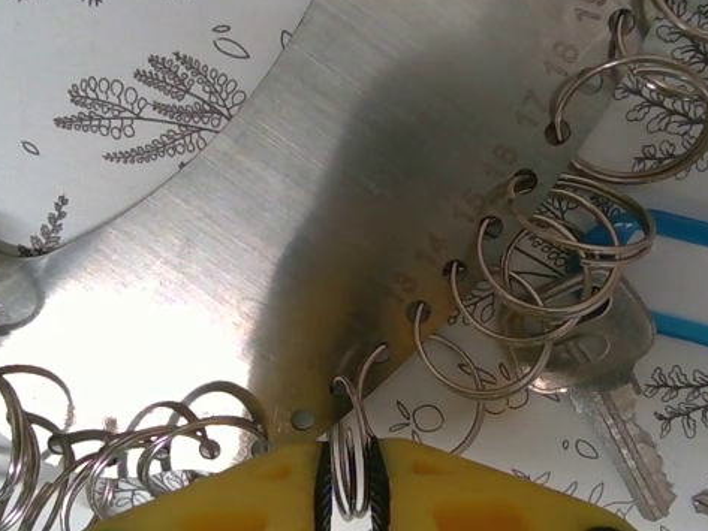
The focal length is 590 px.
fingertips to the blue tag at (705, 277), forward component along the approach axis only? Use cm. ~2.1cm
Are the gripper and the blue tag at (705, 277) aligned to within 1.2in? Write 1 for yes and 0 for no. 0
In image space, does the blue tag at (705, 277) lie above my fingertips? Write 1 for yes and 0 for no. 1
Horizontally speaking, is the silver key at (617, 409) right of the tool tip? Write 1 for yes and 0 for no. 1
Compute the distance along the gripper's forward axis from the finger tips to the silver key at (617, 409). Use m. ~0.015m
